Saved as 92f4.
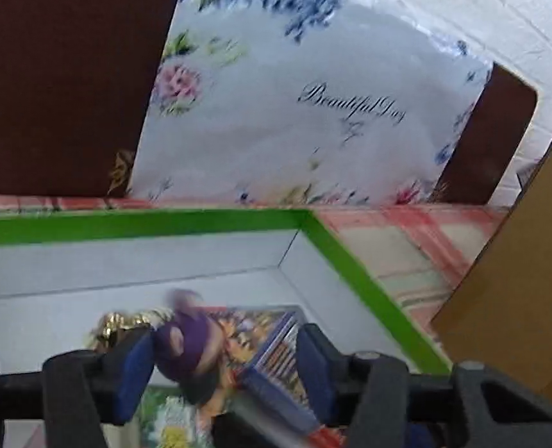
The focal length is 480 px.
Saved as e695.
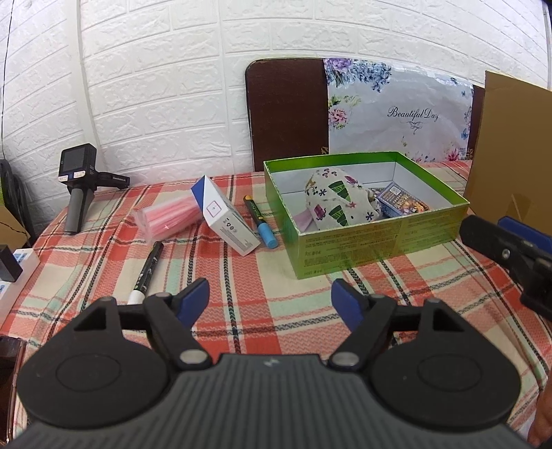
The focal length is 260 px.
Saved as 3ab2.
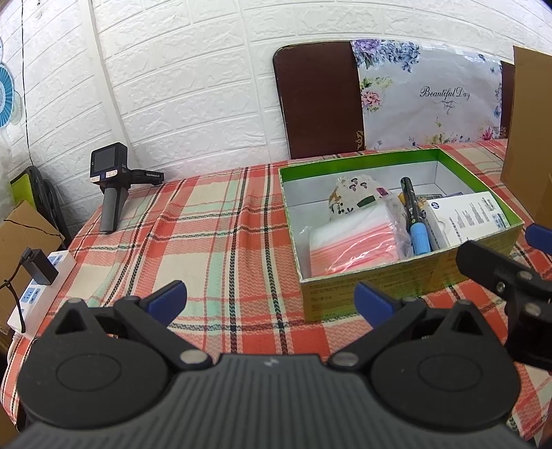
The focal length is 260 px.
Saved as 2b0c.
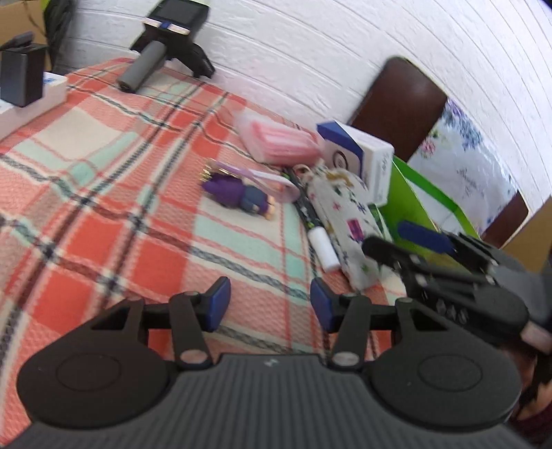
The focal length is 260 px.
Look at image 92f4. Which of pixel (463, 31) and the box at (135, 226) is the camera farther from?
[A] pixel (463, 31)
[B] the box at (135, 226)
[A] pixel (463, 31)
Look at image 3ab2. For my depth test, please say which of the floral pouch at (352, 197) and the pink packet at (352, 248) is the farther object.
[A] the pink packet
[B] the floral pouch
[B] the floral pouch
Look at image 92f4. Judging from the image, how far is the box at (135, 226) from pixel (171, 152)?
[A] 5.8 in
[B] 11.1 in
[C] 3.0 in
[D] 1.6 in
[A] 5.8 in
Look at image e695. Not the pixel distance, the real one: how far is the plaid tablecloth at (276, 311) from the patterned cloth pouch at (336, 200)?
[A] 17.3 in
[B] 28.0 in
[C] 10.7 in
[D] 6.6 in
[D] 6.6 in
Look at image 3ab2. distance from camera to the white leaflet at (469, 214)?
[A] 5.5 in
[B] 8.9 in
[B] 8.9 in
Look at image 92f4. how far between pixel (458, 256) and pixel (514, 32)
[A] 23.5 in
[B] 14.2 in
[B] 14.2 in
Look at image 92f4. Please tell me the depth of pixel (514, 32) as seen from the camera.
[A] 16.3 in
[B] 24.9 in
[B] 24.9 in
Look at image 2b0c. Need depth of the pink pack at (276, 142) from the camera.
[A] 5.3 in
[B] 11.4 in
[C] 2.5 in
[B] 11.4 in
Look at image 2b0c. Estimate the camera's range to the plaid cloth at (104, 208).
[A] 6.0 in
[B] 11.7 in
[A] 6.0 in
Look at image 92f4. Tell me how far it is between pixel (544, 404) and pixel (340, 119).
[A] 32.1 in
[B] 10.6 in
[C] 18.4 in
[C] 18.4 in
